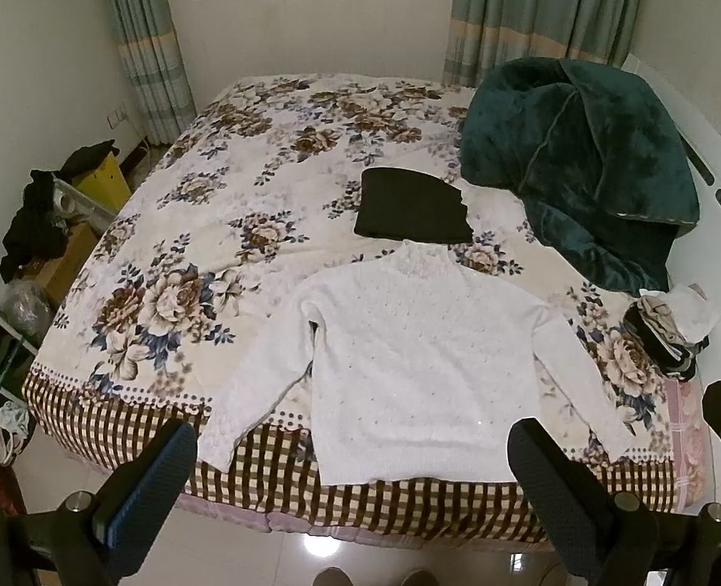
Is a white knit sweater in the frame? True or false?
True.
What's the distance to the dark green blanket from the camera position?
The dark green blanket sits 81.2 centimetres from the camera.
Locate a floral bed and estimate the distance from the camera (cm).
(200, 236), 81.2 centimetres
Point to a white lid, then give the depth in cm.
This image doesn't seem to have a white lid in it.
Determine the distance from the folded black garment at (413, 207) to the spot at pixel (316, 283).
The folded black garment at (413, 207) and the spot at pixel (316, 283) are 30.8 centimetres apart.
